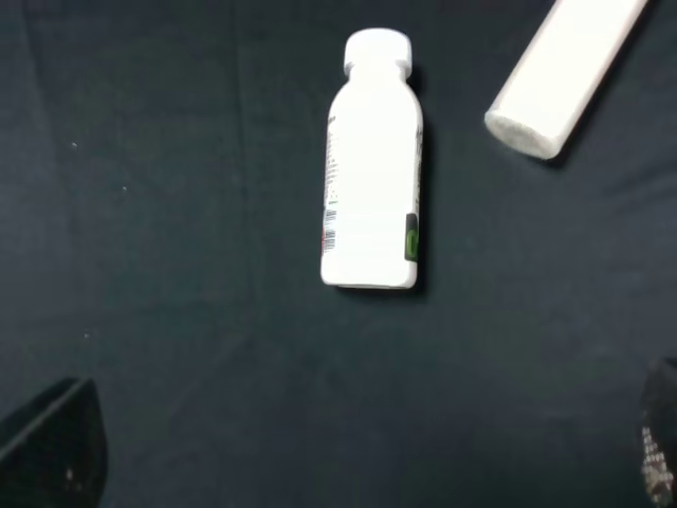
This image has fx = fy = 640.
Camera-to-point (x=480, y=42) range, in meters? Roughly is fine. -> 0.42
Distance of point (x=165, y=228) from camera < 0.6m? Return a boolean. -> true
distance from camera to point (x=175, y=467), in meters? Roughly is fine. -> 0.39
